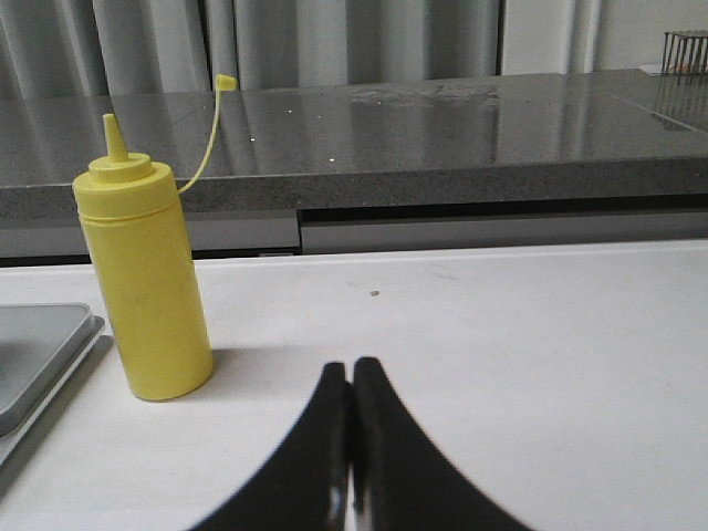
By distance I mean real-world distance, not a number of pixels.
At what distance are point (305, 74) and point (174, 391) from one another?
0.932 meters

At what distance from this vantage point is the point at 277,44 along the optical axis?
1.135 meters

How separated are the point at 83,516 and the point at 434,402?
0.225 metres

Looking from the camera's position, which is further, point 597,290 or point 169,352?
point 597,290

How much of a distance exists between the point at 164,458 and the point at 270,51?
959mm

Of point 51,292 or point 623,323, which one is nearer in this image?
point 623,323

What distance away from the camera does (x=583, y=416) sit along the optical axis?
0.358m

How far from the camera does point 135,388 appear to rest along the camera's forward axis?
15.17 inches

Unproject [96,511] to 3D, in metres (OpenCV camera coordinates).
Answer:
(-0.145, 0.148, 0.313)

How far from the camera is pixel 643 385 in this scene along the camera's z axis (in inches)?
14.98

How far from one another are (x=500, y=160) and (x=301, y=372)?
1.005 feet

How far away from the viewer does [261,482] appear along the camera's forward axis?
0.071 metres

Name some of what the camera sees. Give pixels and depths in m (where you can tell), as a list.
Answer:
- bottle [145,282]: 0.328 m
- scale [33,353]: 0.401 m
- wire rack [684,49]

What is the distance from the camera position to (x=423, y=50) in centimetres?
109.6

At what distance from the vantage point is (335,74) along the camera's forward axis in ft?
3.733

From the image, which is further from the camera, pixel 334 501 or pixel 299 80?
pixel 299 80

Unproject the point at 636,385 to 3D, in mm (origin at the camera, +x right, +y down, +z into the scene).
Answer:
(198, 92, 381)

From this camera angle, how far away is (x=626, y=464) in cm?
32.1
